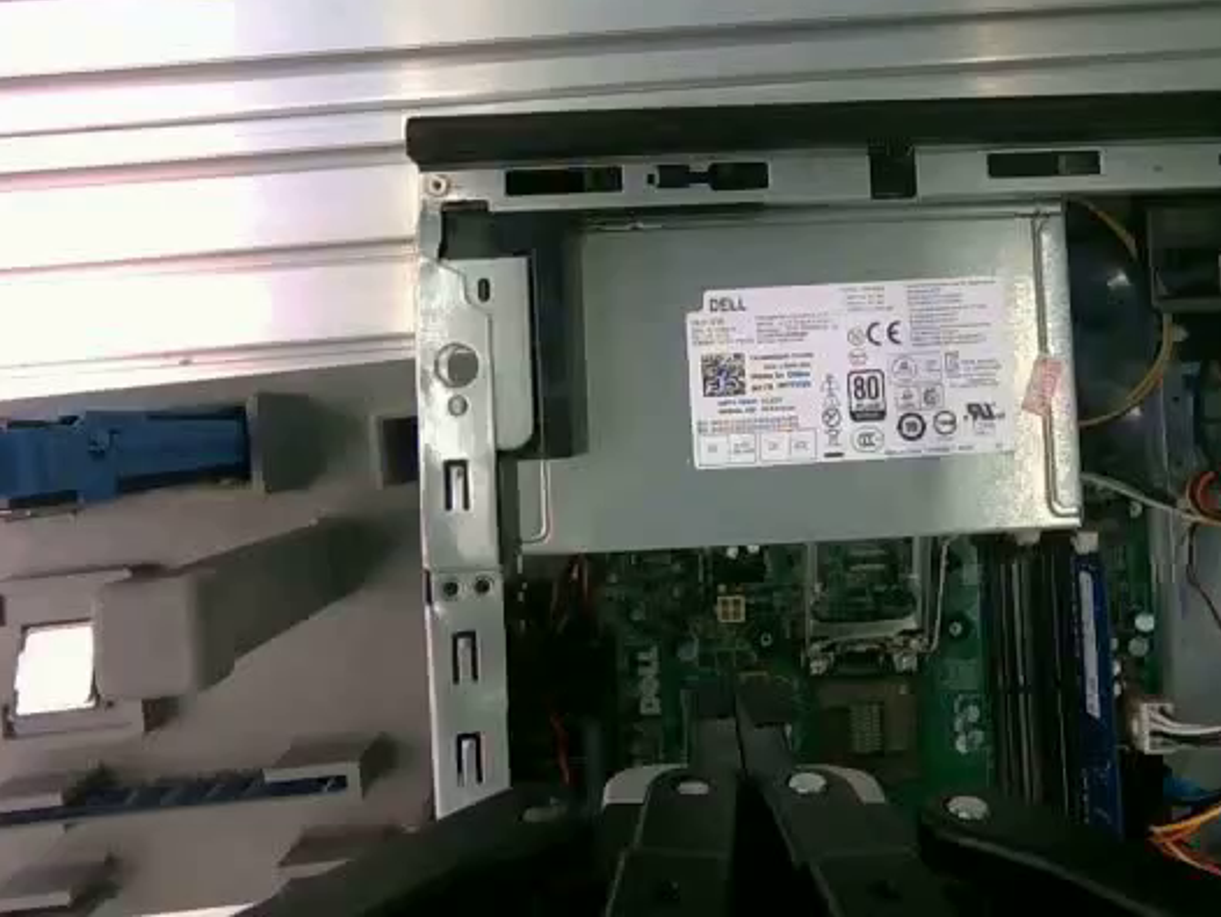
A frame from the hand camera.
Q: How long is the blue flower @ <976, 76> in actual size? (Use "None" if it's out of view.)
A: None
